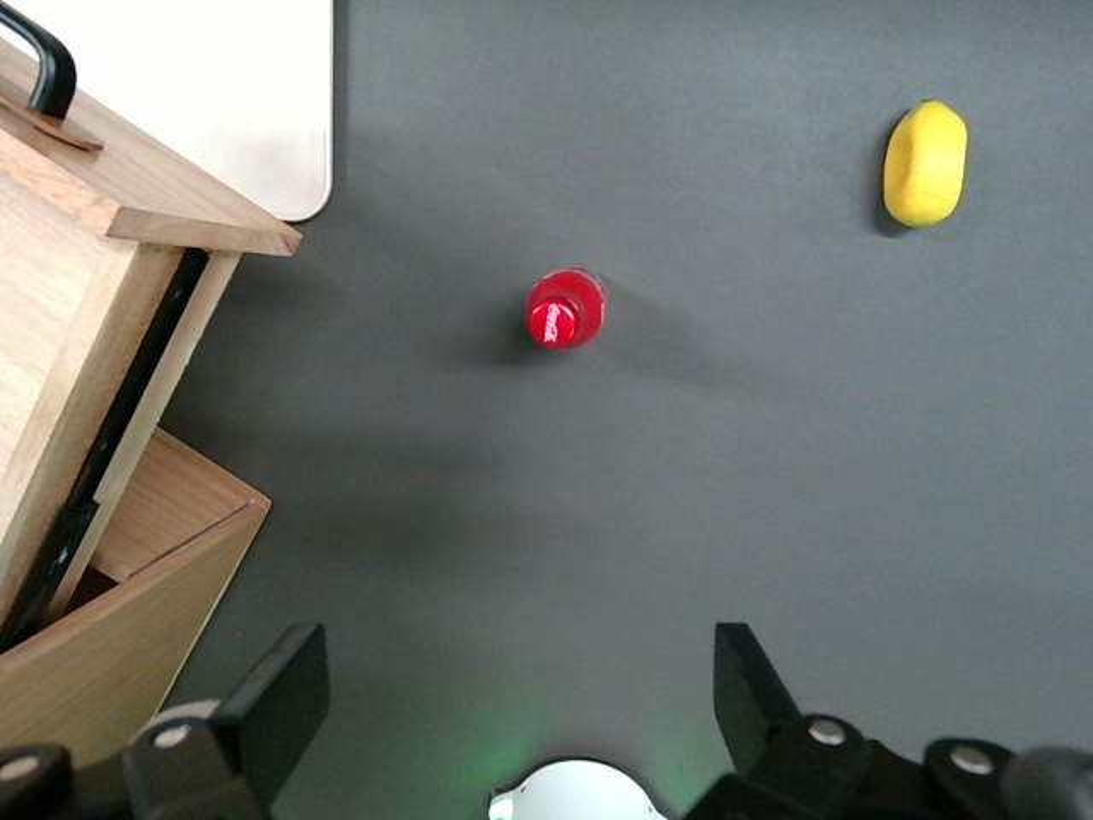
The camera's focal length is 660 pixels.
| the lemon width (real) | 5.4 cm |
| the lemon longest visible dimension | 8.6 cm |
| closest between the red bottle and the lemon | The red bottle |
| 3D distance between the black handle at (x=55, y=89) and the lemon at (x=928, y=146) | 50.2 cm |
